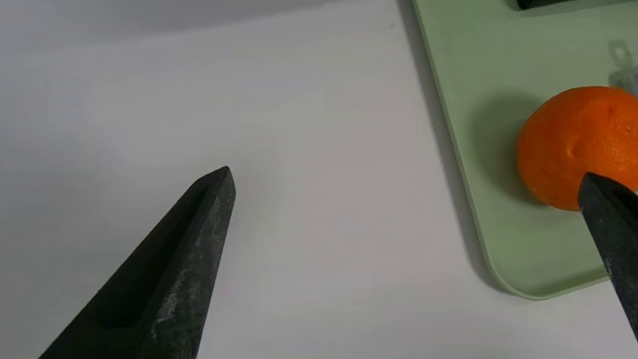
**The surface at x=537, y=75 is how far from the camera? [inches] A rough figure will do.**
~12 inches

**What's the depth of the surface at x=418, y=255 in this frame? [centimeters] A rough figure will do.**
~29 centimeters

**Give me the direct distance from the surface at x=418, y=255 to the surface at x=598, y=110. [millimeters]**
~132 millimeters

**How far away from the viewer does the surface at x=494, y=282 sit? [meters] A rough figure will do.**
~0.29 meters

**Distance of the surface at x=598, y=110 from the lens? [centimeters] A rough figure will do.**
~23 centimeters

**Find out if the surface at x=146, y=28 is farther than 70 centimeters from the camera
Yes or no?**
No

